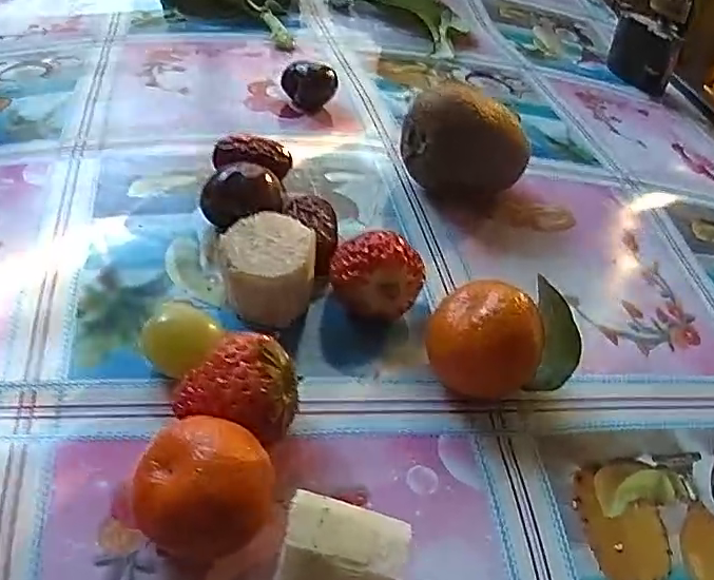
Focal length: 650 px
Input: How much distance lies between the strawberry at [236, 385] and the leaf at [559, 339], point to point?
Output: ~10.1 cm
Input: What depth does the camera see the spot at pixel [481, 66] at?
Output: Somewhere near 42.6 cm.
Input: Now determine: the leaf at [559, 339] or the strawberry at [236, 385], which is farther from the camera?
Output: Probably the leaf.
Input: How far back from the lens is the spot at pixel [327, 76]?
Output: I'd estimate 31.5 cm.
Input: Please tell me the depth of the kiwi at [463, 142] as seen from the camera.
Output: Roughly 26.2 cm from the viewpoint.
